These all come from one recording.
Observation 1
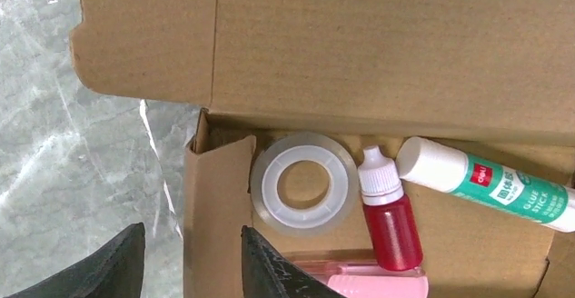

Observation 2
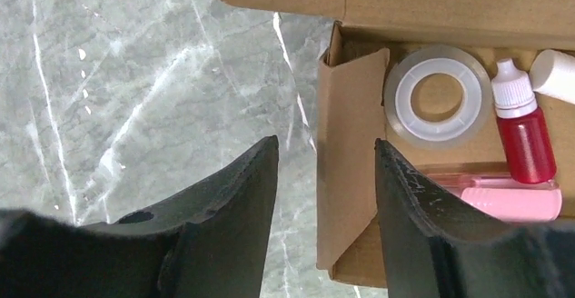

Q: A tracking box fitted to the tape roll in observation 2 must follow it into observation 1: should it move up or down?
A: down
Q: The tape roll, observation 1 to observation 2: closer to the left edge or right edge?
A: right edge
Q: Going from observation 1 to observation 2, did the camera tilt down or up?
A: down
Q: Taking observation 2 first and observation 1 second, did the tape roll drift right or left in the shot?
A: left
